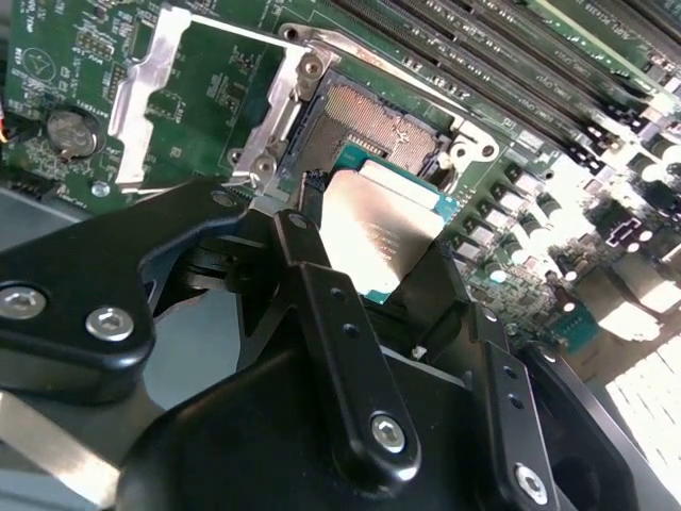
The distance from the camera to point (x=204, y=217) is 96mm.
Comparing how far the cpu cover at (x=149, y=91) and point (x=332, y=302) are from the camera, the nearer is point (x=332, y=302).
Along the camera's viewing axis, point (x=100, y=241) is 76mm out.
Measured from the camera, the farther of point (x=418, y=130) and point (x=543, y=315) is point (x=543, y=315).
The cpu cover at (x=149, y=91) and point (x=184, y=281) sit about 59mm from each other.
Point (x=642, y=335) lies at roughly 203mm from the camera.
Measured point to point, point (x=100, y=241) and point (x=332, y=302) are 44mm apart.
Going straight from point (x=204, y=217) to point (x=418, y=130) covers 110mm.
